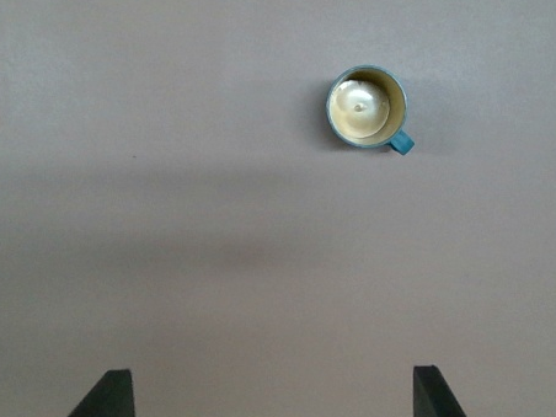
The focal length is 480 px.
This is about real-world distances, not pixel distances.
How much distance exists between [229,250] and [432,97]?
0.317m

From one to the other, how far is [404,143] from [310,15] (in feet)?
0.612

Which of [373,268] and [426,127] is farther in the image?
[373,268]

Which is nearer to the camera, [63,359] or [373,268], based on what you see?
[373,268]

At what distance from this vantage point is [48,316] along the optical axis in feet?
2.194

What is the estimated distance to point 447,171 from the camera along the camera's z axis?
57.5cm

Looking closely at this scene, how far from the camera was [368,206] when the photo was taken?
23.36 inches

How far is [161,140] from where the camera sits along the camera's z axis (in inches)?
23.71

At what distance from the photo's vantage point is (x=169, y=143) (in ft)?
1.976

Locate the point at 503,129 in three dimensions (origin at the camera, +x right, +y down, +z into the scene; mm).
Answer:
(273, -95, 557)

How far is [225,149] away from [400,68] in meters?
0.233

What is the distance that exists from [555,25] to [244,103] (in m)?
0.377

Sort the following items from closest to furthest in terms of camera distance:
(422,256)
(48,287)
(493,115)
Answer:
(493,115), (422,256), (48,287)

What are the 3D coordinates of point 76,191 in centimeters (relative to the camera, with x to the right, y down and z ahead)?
(-25.8, -2.2, 62.7)

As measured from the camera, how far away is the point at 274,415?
667 millimetres

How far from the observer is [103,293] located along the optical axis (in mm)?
653

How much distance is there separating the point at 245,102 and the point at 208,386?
0.390 m

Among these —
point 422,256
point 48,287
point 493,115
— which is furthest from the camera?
point 48,287

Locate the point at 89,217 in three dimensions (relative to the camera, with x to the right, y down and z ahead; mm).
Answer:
(-244, 11, 633)

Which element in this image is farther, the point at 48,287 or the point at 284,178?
the point at 48,287

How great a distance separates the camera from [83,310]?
0.662m

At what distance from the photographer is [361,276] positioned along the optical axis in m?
0.613

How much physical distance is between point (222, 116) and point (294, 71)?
104mm
